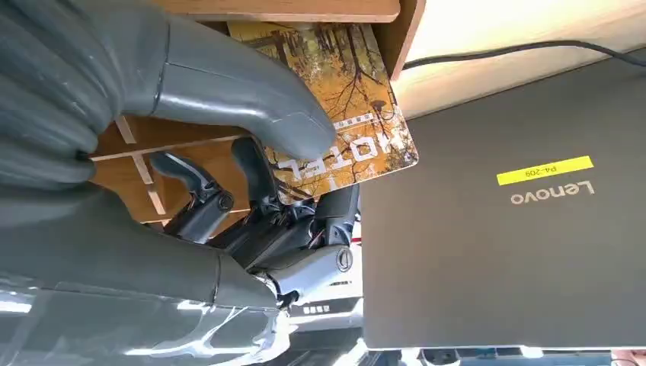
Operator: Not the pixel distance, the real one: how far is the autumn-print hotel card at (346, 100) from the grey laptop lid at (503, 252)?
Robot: Around 23 centimeters
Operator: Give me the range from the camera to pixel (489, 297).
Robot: Around 27 centimeters
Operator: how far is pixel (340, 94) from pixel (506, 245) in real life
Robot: Around 23 centimeters
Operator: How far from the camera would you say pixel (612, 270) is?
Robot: Around 24 centimeters
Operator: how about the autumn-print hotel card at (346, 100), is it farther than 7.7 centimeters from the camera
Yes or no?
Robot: Yes
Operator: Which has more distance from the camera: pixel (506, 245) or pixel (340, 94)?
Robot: Pixel (506, 245)
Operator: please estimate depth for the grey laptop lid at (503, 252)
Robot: Around 28 centimeters
